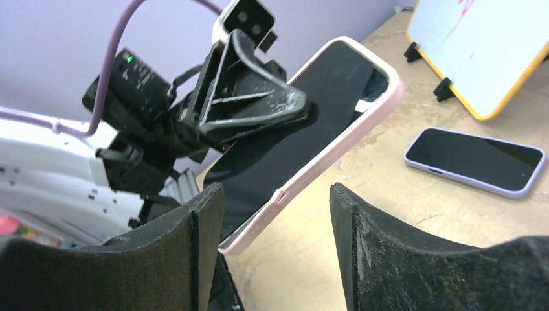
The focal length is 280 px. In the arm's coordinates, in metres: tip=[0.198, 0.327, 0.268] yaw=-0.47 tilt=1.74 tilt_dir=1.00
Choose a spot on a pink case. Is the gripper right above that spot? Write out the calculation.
Pink case: pixel (384, 106)
Spot straight below the gripper: (282, 195)
Gap right in the picture ≈ 0.065 m
Gap up in the picture ≈ 0.015 m
Picture right, in the arm's axes = (cos(yaw), sin(yaw)) = (cos(-0.47), sin(-0.47)) = (0.892, -0.453)
Picture up, in the arm's axes = (-sin(yaw), cos(yaw)) = (0.453, 0.892)
Move = gap right × picture right + gap up × picture up = 0.065 × (0.892, -0.453) + 0.015 × (0.453, 0.892) = (0.065, -0.016) m
Target = tip + move = (0.198, 0.327) + (0.065, -0.016) = (0.263, 0.311) m
Distance to move = √(0.065² + (-0.016)²) = 0.067 m
Lined up (within 0.02 m)? 0.067 ≥ 0.02, so no
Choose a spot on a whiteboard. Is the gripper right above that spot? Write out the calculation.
Whiteboard: pixel (481, 38)
Spot straight below the gripper: (282, 195)
Gap right in the picture ≈ 0.242 m
Gap up in the picture ≈ 0.307 m
Picture right, in the arm's axes = (cos(yaw), sin(yaw)) = (cos(-0.47), sin(-0.47)) = (0.892, -0.453)
Picture up, in the arm's axes = (-sin(yaw), cos(yaw)) = (0.453, 0.892)
Move = gap right × picture right + gap up × picture up = 0.242 × (0.892, -0.453) + 0.307 × (0.453, 0.892) = (0.355, 0.164) m
Target = tip + move = (0.198, 0.327) + (0.355, 0.164) = (0.553, 0.491) m
Distance to move = √(0.355² + 0.164²) = 0.391 m
Lined up (within 0.02 m)? 0.391 ≥ 0.02, so no
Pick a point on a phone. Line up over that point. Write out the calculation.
Phone: pixel (494, 164)
Spot straight below the gripper: (282, 195)
Gap right in the picture ≈ 0.175 m
Gap up in the picture ≈ 0.156 m
Picture right, in the arm's axes = (cos(yaw), sin(yaw)) = (cos(-0.47), sin(-0.47)) = (0.892, -0.453)
Picture up, in the arm's axes = (-sin(yaw), cos(yaw)) = (0.453, 0.892)
Move = gap right × picture right + gap up × picture up = 0.175 × (0.892, -0.453) + 0.156 × (0.453, 0.892) = (0.227, 0.060) m
Target = tip + move = (0.198, 0.327) + (0.227, 0.060) = (0.425, 0.387) m
Distance to move = √(0.227² + 0.060²) = 0.235 m
Already lined up (within 0.02 m)? 0.235 ≥ 0.02, so no
